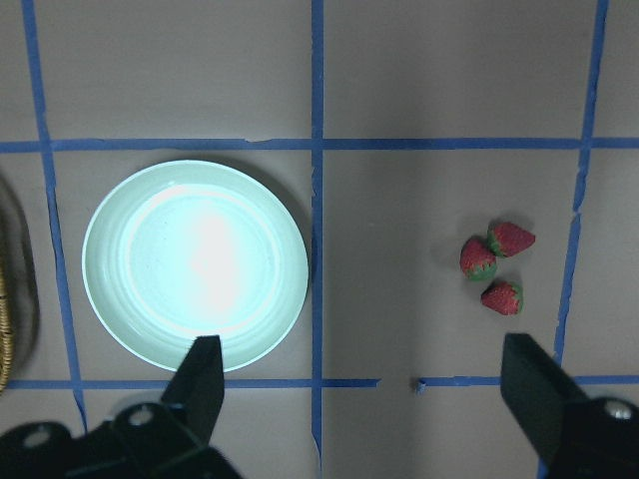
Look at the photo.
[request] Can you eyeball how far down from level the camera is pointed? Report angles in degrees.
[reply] 76°
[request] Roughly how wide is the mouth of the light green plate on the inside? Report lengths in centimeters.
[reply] 19 centimeters
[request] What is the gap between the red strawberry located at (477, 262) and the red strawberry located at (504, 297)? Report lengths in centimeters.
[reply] 2 centimeters
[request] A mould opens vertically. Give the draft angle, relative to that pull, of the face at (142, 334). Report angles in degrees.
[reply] 72°
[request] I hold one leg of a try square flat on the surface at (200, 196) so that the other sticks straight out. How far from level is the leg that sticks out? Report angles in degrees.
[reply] 84°
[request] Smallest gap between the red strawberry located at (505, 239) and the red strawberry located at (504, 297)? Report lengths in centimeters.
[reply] 3 centimeters
